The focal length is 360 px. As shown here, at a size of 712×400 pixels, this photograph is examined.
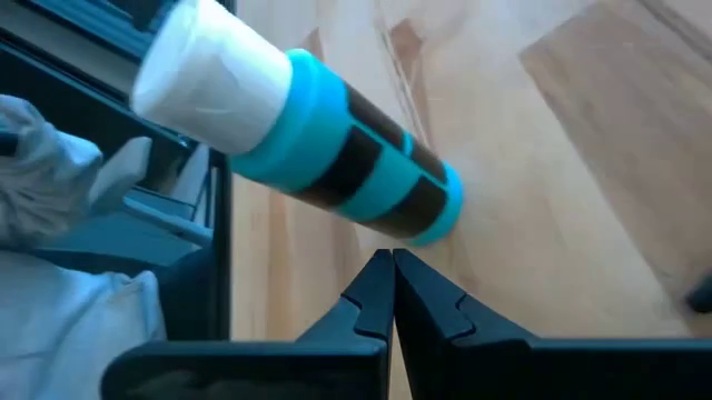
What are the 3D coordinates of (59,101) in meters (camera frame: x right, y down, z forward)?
(-1.810, -0.585, 2.129)

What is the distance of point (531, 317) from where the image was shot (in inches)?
4.13

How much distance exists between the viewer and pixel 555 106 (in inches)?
4.69

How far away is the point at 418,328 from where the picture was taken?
2.99 inches

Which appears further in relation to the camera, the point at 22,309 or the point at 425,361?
the point at 22,309

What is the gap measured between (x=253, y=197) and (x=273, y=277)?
0.193ft

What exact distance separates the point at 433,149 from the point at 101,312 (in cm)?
58.7

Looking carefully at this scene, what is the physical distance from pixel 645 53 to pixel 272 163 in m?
0.113

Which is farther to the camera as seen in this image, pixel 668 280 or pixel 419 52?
pixel 419 52

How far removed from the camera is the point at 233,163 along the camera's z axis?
8.5 cm

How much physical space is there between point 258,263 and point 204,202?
2.055m

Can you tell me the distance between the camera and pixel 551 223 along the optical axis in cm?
10.9

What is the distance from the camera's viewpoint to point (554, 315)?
0.101 m

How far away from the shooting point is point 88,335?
489 millimetres

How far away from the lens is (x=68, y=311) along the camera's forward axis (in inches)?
19.51

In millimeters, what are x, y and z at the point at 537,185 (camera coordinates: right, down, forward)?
(56, -5, 115)

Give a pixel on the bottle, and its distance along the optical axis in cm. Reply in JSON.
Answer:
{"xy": [324, 150], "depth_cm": 8.3}

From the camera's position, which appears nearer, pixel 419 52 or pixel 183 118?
pixel 183 118
